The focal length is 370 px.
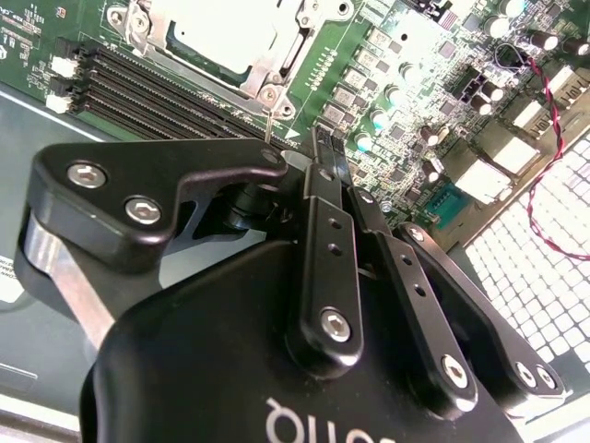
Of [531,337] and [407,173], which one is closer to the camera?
[531,337]

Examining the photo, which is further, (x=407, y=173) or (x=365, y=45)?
(x=407, y=173)

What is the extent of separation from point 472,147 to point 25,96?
25.1 centimetres

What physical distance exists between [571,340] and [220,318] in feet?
0.439

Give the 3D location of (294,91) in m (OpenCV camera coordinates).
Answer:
(0.001, -0.069, 0.196)

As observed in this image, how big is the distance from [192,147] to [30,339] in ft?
0.275

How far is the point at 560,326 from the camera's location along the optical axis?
137 millimetres

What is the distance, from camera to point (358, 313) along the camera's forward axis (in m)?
0.075

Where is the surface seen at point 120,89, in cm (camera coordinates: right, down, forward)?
(-9.4, -7.1, 19.7)

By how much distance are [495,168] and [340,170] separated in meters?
0.092

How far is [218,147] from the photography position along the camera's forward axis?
10.9cm

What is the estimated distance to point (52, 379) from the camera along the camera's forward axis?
0.111 metres

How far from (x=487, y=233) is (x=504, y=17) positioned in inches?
4.11

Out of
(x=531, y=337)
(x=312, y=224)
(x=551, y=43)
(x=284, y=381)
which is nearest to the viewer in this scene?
(x=284, y=381)

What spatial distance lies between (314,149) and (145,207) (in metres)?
0.094

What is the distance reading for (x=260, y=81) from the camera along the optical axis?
18.6 centimetres

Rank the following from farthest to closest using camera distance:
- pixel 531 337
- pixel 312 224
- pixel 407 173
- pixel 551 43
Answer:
pixel 407 173 → pixel 551 43 → pixel 531 337 → pixel 312 224

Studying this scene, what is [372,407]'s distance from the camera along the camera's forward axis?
2.62 inches

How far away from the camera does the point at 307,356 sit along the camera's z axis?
0.215ft

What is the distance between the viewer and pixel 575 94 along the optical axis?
173 mm

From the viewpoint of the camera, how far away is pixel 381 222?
0.126 meters

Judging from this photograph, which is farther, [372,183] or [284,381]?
[372,183]

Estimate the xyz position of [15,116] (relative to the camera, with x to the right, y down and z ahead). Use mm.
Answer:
(-147, -55, 191)
